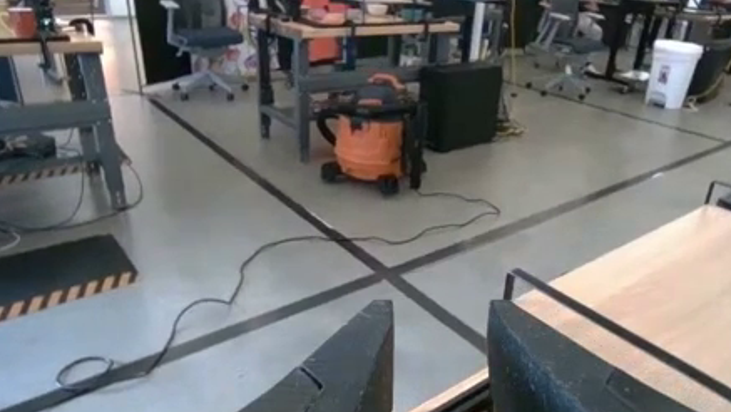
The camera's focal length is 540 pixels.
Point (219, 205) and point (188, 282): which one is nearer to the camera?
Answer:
point (188, 282)
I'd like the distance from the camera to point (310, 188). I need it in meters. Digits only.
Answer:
3.34
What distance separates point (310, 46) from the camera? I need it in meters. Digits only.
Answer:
3.63
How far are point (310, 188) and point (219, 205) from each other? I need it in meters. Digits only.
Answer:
0.55
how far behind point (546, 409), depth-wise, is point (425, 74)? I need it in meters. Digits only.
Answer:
3.77
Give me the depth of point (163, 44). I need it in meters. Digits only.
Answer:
5.16
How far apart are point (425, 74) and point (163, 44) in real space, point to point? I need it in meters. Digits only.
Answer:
2.69
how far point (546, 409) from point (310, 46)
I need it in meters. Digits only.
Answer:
3.73
